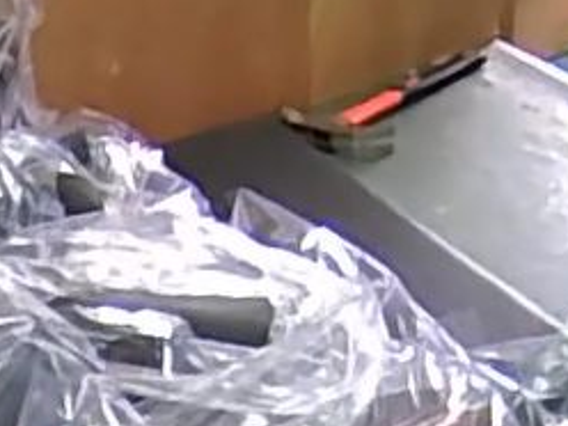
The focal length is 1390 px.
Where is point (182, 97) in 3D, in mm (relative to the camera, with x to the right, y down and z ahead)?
(-123, -140, 1690)

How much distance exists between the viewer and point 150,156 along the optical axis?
43.49 inches

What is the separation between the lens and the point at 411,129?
1.706 m

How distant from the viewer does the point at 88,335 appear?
72.3 centimetres

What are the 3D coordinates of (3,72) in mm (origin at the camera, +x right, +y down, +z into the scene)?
(-213, -107, 1059)

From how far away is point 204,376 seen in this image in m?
0.755

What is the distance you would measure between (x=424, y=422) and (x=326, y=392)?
7.7 cm

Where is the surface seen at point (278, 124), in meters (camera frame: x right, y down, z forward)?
(-0.007, -0.105, 1.665)

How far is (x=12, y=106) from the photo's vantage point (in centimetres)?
107.5

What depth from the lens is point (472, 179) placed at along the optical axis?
63.85 inches

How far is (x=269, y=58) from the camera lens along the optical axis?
1730mm

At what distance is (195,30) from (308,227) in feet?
1.988

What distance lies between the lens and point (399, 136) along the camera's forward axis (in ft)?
5.516

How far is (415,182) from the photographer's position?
5.237 ft
